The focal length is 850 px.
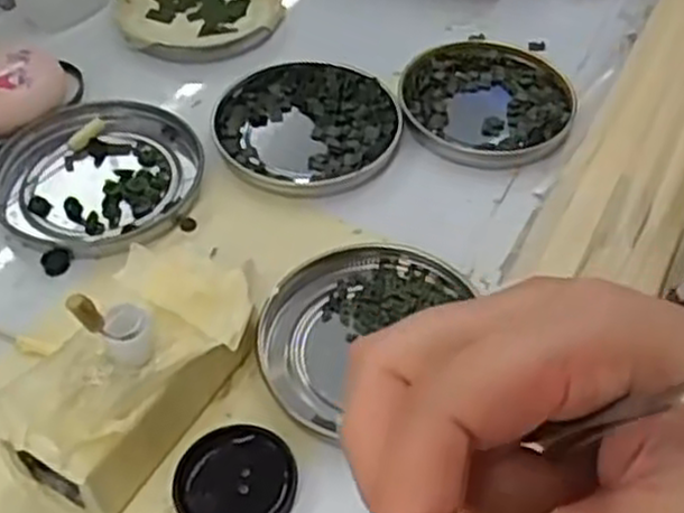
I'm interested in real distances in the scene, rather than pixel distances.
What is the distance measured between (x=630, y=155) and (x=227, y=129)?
175 millimetres

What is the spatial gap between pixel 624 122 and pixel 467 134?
0.071 metres

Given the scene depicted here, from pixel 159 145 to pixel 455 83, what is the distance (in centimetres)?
13.6

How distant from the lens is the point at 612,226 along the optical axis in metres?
0.333

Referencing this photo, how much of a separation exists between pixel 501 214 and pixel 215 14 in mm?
188

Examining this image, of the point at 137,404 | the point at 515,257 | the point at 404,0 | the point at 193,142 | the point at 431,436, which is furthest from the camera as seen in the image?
the point at 404,0

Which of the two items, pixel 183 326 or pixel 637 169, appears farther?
pixel 637 169

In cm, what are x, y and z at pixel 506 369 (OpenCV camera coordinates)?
(3.4, 2.3, 17.3)

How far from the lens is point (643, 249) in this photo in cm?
33.1

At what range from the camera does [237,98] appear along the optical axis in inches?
15.10

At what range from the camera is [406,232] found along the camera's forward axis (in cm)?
34.0

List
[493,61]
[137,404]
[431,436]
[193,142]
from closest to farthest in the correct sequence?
1. [431,436]
2. [137,404]
3. [193,142]
4. [493,61]

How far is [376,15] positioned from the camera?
447 mm

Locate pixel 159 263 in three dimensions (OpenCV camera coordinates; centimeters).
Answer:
(-5.8, 0.2, 28.6)

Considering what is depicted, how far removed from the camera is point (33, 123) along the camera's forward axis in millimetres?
369

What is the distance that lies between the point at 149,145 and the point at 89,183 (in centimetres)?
2.9

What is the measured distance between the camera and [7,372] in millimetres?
299

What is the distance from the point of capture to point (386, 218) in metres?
0.341

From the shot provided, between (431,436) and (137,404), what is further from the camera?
(137,404)

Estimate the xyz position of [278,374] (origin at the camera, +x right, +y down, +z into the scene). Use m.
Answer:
(-0.021, 0.039, 0.294)

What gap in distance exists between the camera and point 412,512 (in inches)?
6.51

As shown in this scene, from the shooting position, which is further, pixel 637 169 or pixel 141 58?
pixel 141 58

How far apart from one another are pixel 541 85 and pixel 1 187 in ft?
0.769
